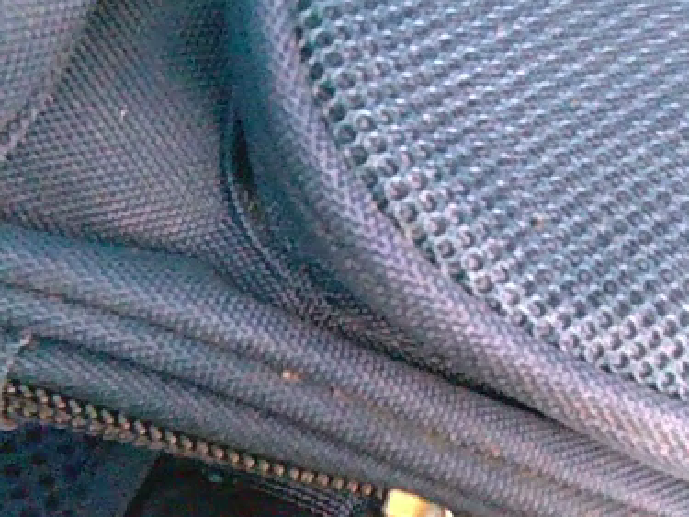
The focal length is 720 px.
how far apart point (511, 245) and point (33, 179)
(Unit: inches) 2.0 in
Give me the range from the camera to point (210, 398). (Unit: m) 0.078 m
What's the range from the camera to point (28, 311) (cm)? 7.6 cm
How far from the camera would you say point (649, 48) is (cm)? 8.6 cm
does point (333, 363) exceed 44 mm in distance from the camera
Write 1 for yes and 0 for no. 1
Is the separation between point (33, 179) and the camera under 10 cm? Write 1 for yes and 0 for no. 1
